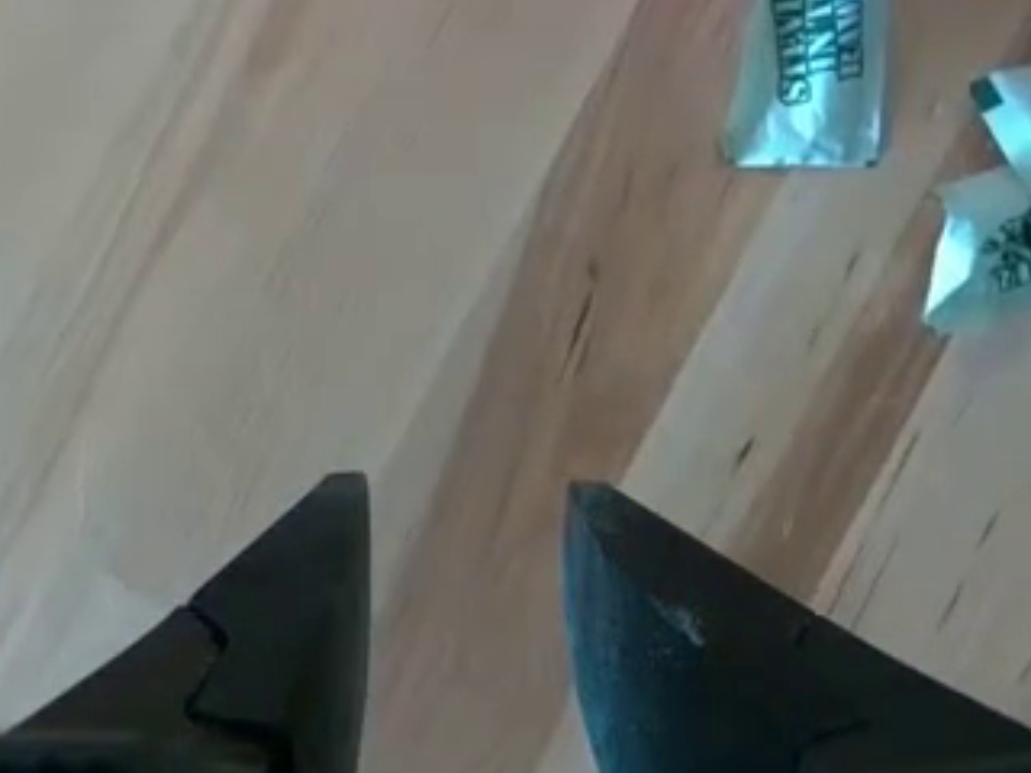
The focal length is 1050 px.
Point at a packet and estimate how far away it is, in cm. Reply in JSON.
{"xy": [810, 82], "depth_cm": 21.3}
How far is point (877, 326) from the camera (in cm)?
21.3
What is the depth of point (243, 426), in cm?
22.7
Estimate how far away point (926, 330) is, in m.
0.21
